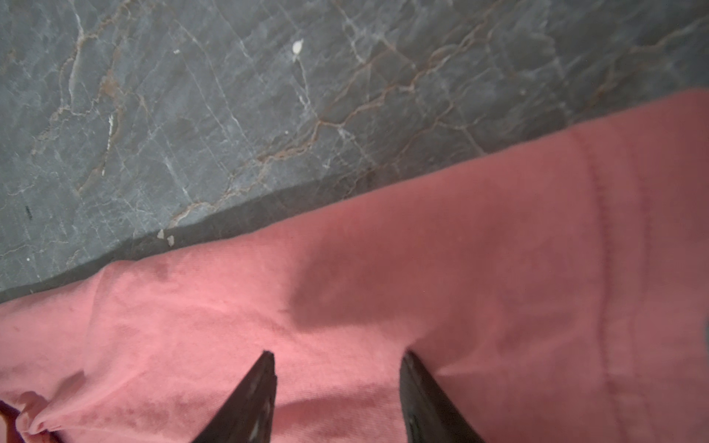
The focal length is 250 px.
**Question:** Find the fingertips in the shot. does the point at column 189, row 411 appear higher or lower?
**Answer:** lower

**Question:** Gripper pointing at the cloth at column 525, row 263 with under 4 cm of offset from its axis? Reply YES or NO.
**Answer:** NO

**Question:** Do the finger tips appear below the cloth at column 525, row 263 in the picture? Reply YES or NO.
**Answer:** YES

